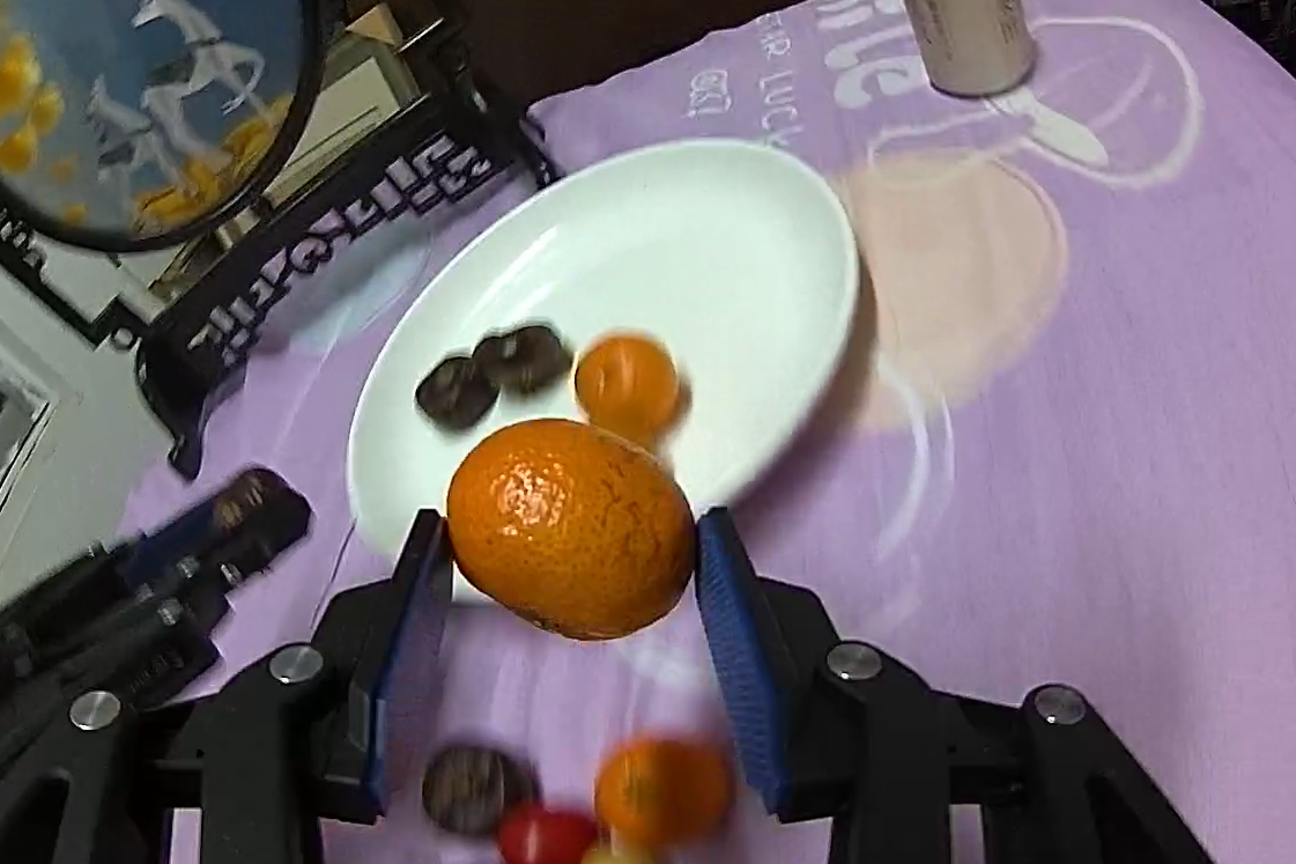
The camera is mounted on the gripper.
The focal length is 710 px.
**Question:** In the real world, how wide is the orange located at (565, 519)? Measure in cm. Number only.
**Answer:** 4.2

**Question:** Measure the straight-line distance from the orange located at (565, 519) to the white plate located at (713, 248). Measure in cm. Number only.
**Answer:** 25.4

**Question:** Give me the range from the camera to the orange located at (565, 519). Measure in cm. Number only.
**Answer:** 10.6

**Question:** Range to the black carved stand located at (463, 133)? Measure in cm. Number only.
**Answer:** 49.0

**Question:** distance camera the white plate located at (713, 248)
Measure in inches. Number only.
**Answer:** 13.4

